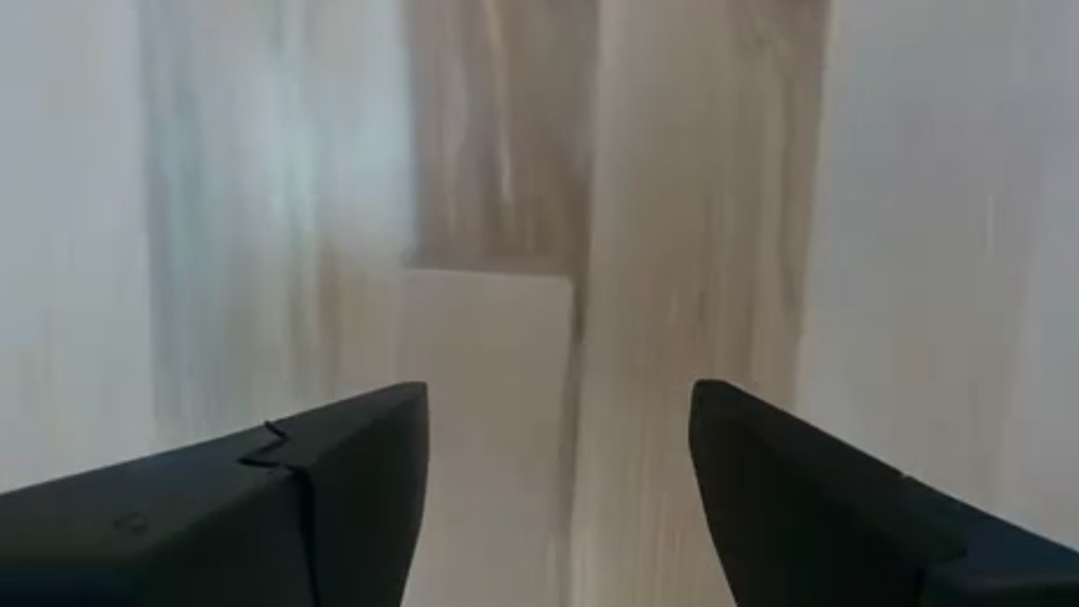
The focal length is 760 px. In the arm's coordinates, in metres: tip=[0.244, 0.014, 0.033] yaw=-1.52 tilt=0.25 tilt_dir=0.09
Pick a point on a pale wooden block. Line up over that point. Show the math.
Pale wooden block: pixel (487, 322)
Where the gripper would land: (544, 361)
Offset right in the image ≈ -0.011 m
Offset up in the image ≈ 0.008 m
Image right, in the arm's axes = (cos(yaw), sin(yaw)) = (cos(-1.52), sin(-1.52)) = (0.051, -0.999)
Image up, in the arm's axes = (-sin(yaw), cos(yaw)) = (0.999, 0.051)
Move = offset right × image right + offset up × image up = -0.011 × (0.051, -0.999) + 0.008 × (0.999, 0.051) = (0.007, 0.011) m
Target = tip + move = (0.244, 0.014) + (0.007, 0.011) = (0.251, 0.025) m
Length of the move = √(0.007² + 0.011²) = 0.013 m
Already lined up (within 0.02 m)? 0.013 < 0.02, so yes
